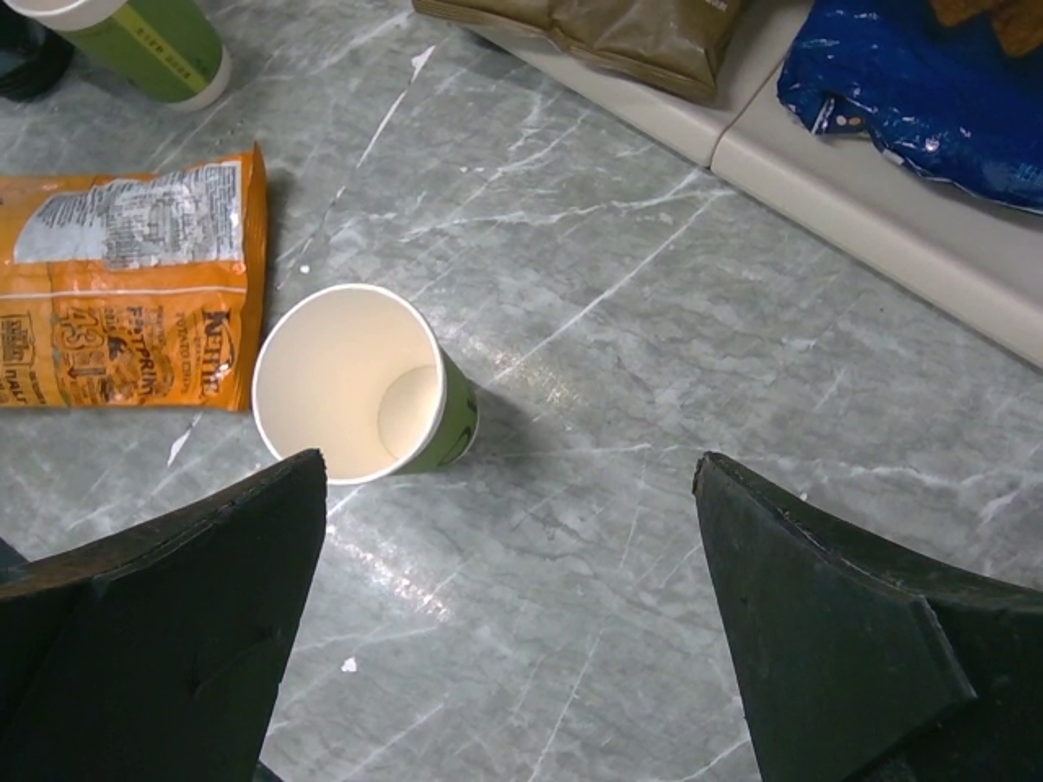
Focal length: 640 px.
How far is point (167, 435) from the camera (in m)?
0.41
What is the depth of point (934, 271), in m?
0.32
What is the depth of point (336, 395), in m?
0.33
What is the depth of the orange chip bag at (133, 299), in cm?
41.9
